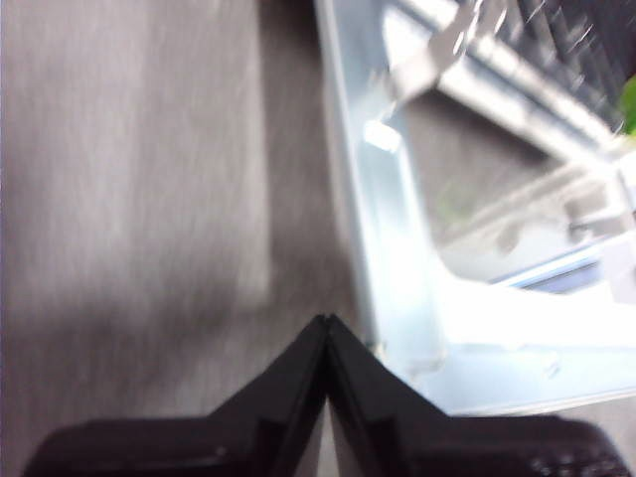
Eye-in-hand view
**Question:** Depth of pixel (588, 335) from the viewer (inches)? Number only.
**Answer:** 7.4

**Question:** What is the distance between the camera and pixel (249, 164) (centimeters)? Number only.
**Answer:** 16.8

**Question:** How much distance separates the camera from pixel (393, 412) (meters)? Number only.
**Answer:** 0.079

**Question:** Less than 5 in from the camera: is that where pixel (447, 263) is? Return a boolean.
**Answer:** false

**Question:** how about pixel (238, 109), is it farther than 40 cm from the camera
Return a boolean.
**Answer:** false

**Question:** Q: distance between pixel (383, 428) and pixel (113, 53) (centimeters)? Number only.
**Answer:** 14.4

